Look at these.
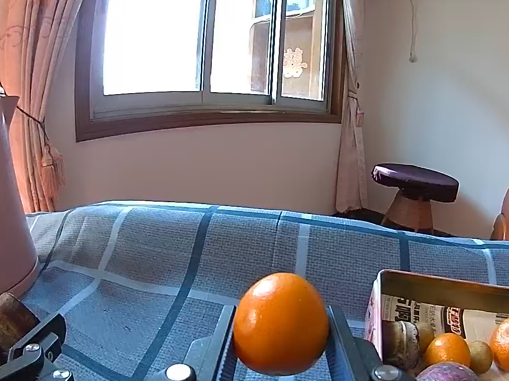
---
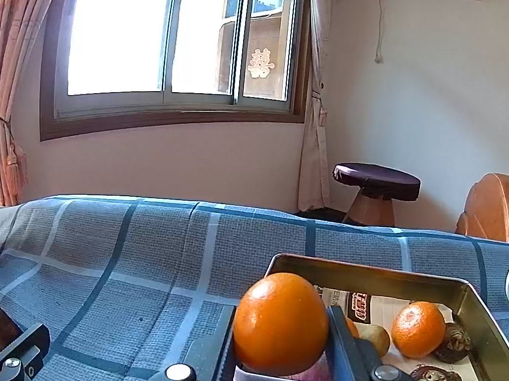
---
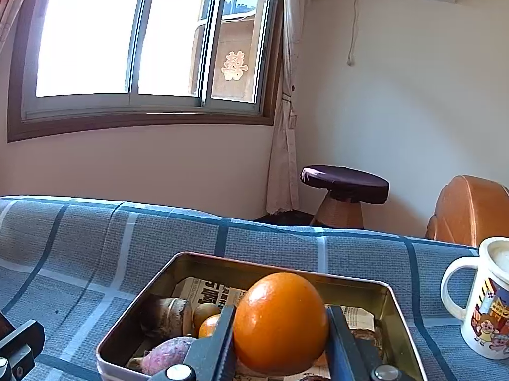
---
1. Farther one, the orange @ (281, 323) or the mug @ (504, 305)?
The mug
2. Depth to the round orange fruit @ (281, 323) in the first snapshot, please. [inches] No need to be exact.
4 inches
